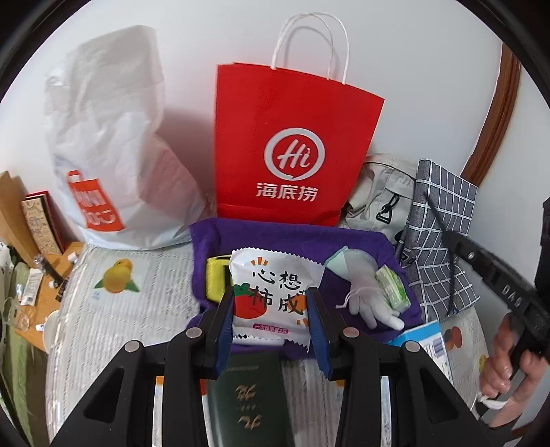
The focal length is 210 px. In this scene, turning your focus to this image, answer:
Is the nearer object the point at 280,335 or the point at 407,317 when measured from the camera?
the point at 280,335

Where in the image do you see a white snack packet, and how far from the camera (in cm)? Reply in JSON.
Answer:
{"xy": [272, 295], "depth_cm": 11.6}

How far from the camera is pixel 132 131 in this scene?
0.526ft

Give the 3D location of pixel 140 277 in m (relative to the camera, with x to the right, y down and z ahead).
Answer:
(-0.204, 0.060, 0.281)

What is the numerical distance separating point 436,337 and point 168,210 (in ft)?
1.441

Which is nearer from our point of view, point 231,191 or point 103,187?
point 103,187

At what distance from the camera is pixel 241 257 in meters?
0.131

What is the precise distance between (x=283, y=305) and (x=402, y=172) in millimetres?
354

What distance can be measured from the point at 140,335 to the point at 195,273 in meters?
0.124

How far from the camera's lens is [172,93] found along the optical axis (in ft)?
0.910

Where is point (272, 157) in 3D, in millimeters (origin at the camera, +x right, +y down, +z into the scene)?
(1, -114, 281)

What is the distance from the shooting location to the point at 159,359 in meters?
0.063

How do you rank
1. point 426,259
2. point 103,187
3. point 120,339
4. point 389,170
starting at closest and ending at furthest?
point 103,187 < point 120,339 < point 389,170 < point 426,259

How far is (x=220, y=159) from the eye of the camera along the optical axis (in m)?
0.281

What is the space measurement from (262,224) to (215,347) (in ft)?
0.945

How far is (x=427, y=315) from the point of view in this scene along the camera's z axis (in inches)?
10.88

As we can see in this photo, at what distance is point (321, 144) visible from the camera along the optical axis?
268 millimetres

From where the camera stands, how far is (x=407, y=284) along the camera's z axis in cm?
31.5
